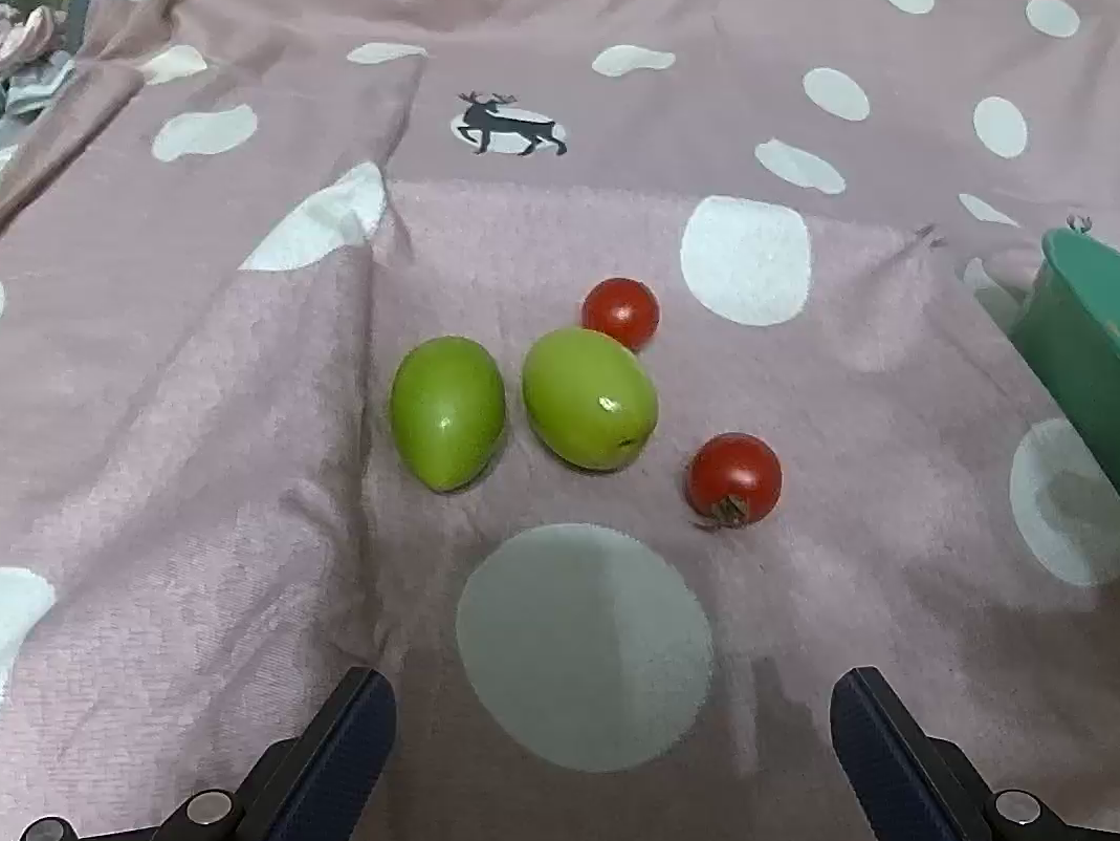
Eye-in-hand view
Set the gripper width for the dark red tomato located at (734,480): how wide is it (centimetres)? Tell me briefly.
Maybe 2.8 centimeters.

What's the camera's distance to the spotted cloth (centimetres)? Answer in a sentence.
That's 14.6 centimeters.

